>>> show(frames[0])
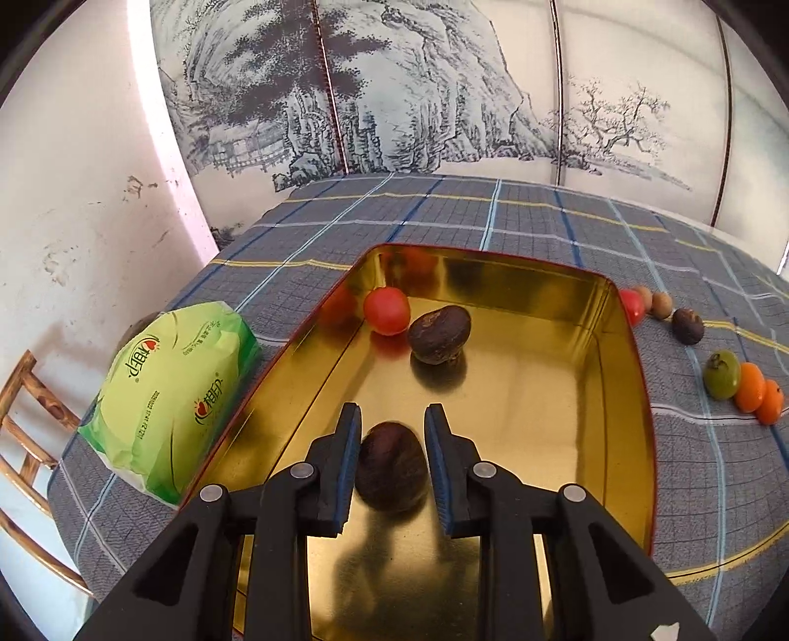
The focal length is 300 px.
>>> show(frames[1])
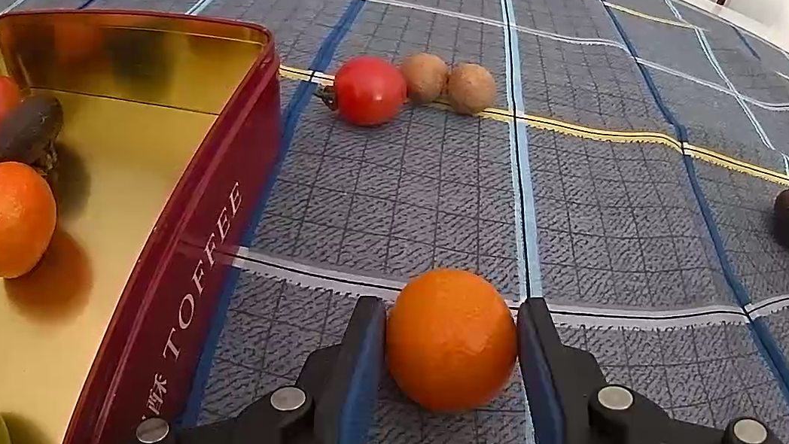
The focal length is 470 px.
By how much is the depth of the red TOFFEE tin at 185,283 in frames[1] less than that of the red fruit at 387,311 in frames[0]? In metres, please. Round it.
0.09 m

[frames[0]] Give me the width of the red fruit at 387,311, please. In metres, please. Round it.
roughly 0.03 m

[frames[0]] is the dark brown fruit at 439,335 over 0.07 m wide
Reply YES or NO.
NO

